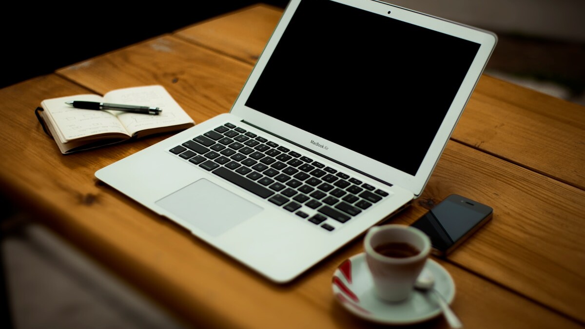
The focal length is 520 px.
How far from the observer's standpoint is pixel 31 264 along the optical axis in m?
1.82

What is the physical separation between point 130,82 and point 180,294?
719 millimetres

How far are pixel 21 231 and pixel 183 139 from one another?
132 cm

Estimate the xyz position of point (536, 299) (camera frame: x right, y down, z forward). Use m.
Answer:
(0.31, 0.17, 0.67)

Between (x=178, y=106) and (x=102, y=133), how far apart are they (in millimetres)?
203

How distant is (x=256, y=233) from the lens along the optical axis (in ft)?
2.39

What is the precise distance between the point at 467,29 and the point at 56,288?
1519 mm

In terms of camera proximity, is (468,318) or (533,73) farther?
(533,73)

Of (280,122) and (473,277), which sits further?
(280,122)

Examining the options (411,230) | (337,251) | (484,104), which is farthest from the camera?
(484,104)

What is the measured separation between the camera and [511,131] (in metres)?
1.08

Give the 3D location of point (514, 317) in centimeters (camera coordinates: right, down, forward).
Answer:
(27, 19, 64)

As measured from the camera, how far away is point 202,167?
878 mm

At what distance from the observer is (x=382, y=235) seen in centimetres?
63

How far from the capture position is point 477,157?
3.27 feet

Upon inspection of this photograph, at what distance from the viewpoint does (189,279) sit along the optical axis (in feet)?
2.16

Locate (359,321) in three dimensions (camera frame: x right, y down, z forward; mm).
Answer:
(79, 186, 617)

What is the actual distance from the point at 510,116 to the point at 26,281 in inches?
62.2

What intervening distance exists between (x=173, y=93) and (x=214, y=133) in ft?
0.89

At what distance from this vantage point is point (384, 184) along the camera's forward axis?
0.84 meters

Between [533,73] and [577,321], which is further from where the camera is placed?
[533,73]

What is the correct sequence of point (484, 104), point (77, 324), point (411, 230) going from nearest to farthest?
1. point (411, 230)
2. point (484, 104)
3. point (77, 324)

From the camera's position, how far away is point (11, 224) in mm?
1964
